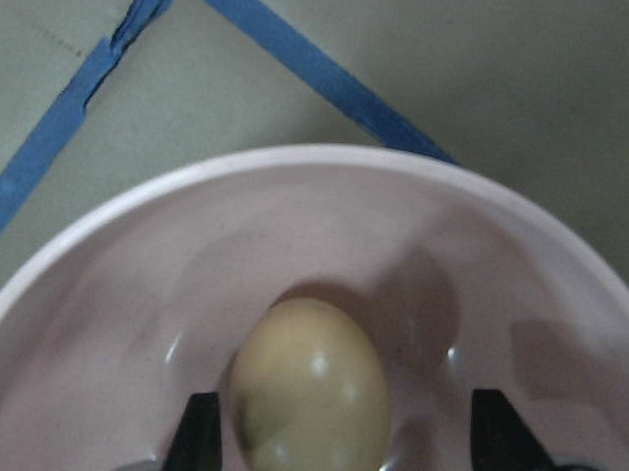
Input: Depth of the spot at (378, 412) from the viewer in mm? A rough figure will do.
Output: about 150mm
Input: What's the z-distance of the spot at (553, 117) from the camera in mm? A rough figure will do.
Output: about 172mm
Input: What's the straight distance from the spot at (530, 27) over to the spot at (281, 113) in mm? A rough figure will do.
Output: about 76mm
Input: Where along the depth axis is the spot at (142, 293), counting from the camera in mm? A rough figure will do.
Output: about 154mm
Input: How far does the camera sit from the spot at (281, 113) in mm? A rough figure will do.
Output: about 166mm
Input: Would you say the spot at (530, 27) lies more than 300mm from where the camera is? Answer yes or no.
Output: no
